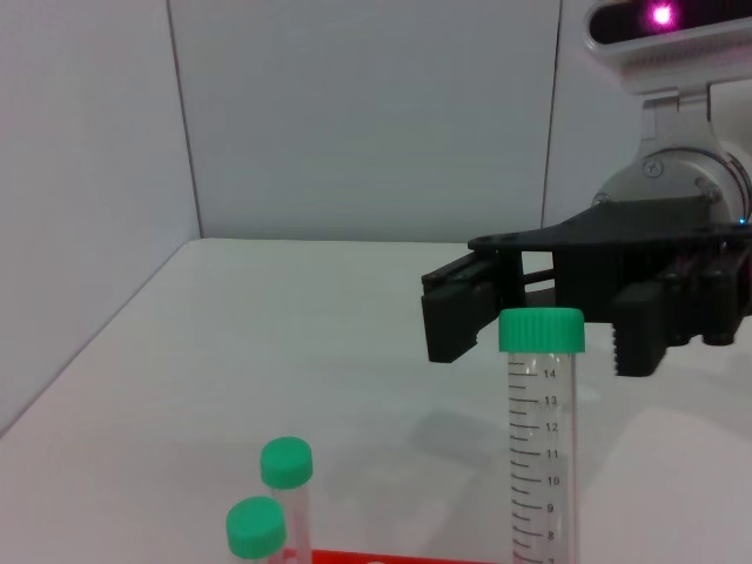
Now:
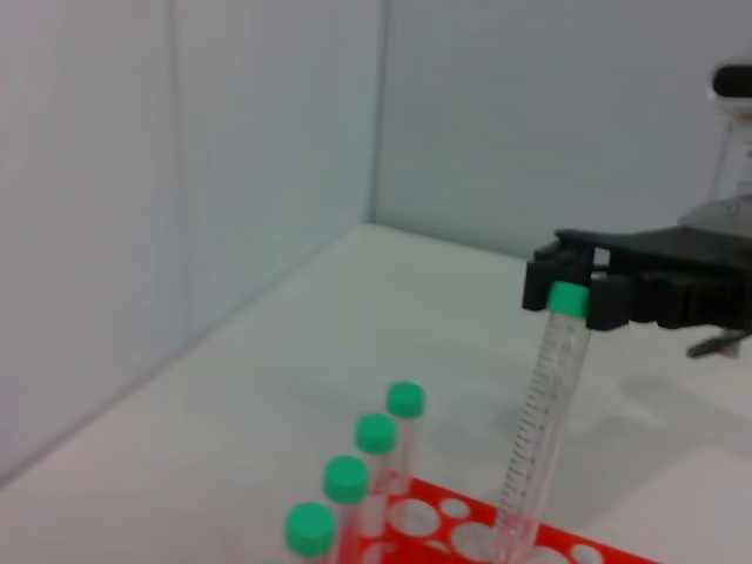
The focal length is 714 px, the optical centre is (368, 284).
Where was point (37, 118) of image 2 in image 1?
out of view
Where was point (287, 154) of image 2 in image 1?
[76, 178]
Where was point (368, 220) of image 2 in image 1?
[198, 235]
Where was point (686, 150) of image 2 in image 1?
[517, 96]
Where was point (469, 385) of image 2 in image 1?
[355, 401]
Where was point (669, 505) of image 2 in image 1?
[601, 483]
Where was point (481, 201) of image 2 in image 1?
[319, 190]
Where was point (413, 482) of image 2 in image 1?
[314, 555]
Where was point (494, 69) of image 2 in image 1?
[300, 42]
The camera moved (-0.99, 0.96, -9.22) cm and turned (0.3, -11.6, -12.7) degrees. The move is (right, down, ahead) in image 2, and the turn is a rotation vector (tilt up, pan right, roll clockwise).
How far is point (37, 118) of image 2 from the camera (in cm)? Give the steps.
Same point in image 1: out of view, so can't triangulate
Depth by eye: about 40.9 cm
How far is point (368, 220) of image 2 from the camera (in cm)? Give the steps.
Same point in image 1: (198, 235)
Lens distortion: small
Without the rotation = (198, 235) rotated by (-0.3, 11.6, 12.7) degrees = (359, 220)
Disparity in x = 359 - 368 = -9 px, too small to triangulate
Depth by eye: about 94.0 cm
